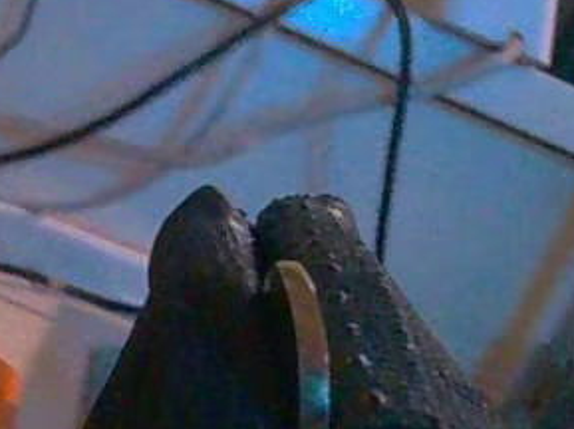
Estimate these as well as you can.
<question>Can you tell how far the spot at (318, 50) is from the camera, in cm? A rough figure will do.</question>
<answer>roughly 46 centimetres</answer>
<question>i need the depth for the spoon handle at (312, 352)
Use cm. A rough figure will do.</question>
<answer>roughly 7 centimetres</answer>
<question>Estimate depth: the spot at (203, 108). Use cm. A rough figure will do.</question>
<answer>roughly 46 centimetres</answer>
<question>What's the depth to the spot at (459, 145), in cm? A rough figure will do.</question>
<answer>roughly 50 centimetres</answer>
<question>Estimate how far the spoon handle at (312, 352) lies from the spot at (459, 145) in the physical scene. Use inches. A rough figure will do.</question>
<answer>roughly 17 inches</answer>
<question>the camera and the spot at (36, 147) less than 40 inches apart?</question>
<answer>yes</answer>
